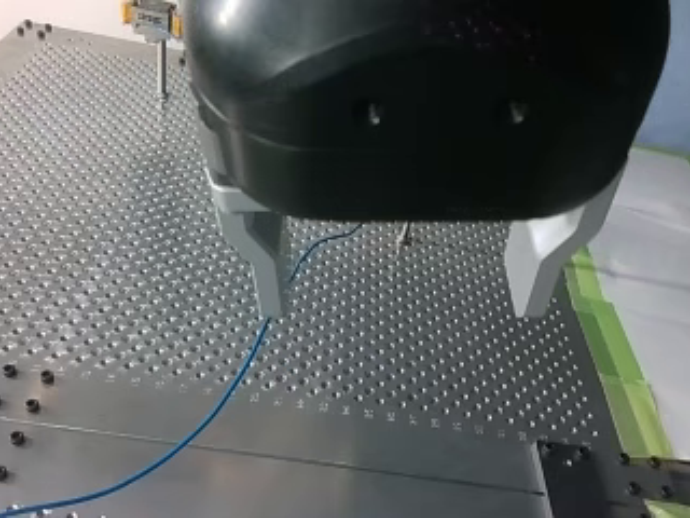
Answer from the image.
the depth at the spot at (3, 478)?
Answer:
roughly 0.463 m
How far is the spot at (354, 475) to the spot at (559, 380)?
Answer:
roughly 0.244 m
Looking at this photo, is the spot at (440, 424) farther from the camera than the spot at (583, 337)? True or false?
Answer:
false
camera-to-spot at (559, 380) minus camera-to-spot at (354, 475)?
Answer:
roughly 0.124 m
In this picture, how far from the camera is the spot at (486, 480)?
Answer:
roughly 0.535 m
